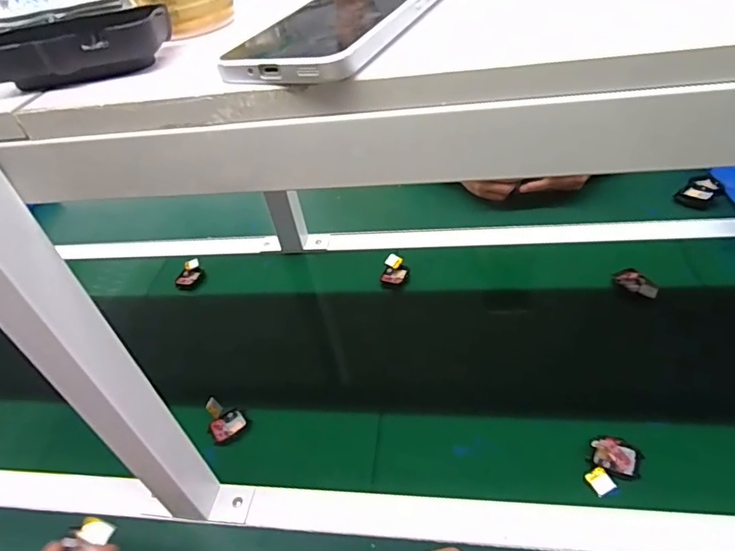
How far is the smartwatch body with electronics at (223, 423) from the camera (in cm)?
60.1
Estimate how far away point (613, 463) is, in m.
0.487
